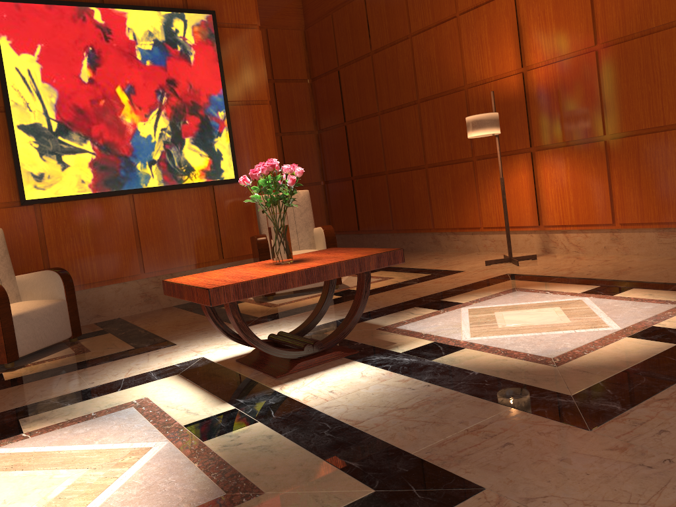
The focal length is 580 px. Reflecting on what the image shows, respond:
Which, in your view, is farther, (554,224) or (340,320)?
(554,224)

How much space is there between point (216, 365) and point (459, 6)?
16.0 ft

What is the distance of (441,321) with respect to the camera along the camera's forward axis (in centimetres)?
372

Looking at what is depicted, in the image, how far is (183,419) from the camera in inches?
101

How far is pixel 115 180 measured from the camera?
535 cm

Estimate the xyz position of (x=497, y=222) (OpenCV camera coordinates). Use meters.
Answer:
(1.75, -0.09, 6.42)

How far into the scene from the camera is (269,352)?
3.00 m

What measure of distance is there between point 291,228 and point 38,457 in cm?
361

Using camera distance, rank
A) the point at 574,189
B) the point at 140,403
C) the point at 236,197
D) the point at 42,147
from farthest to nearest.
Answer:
1. the point at 236,197
2. the point at 574,189
3. the point at 42,147
4. the point at 140,403

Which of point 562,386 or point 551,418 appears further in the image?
point 562,386

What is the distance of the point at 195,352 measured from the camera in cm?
373

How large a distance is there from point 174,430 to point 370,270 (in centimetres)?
129

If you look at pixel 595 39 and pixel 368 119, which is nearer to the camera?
pixel 595 39

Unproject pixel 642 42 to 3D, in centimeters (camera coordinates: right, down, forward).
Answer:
(253, -155, 485)

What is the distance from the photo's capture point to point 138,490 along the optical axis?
1.95 meters

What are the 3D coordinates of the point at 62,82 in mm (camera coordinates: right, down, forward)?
(-2412, -1294, 5119)

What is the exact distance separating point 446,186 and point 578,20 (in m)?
2.36

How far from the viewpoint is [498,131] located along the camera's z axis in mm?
5375

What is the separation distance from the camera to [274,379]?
295 centimetres

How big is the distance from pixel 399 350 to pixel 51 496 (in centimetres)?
178

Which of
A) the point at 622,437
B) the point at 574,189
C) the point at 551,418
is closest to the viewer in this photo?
the point at 622,437

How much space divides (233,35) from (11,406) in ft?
13.9

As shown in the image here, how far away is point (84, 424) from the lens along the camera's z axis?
266 cm
